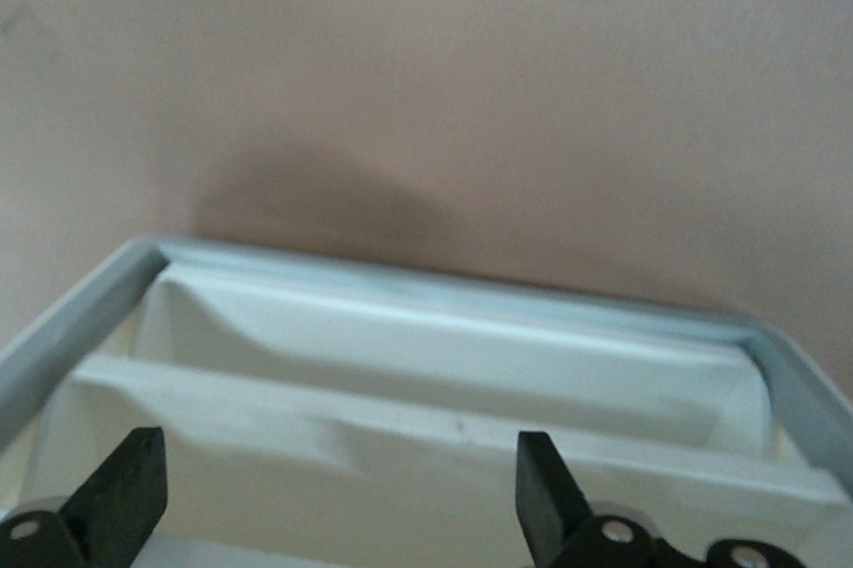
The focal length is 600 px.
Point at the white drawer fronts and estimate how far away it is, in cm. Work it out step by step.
Position in the image: (422, 371)
Edges: (143, 305), (769, 404)
Span in the image = sqrt((769 - 143)^2 + (404 - 305)^2) = 634 px
Physical span: about 25.4 cm
Distance = focal length * physical span / span in the image = 600 * 25.4 / 634 = 24.0 cm
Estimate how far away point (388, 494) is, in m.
0.200
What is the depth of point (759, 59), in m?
0.211
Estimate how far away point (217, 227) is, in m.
0.277
